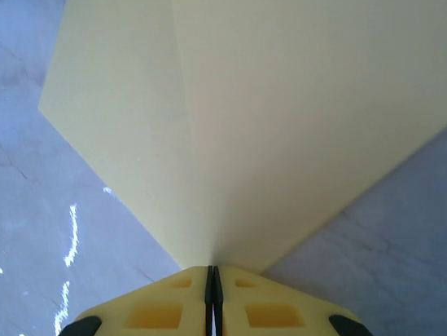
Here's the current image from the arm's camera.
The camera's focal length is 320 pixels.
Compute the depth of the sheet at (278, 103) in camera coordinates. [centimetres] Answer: about 7.0 centimetres
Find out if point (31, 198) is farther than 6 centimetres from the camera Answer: yes
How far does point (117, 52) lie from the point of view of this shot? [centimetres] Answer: about 8.9 centimetres
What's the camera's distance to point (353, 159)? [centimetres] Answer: about 6.6 centimetres
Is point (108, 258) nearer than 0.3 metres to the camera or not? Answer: yes
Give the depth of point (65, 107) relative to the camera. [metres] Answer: about 0.107 metres
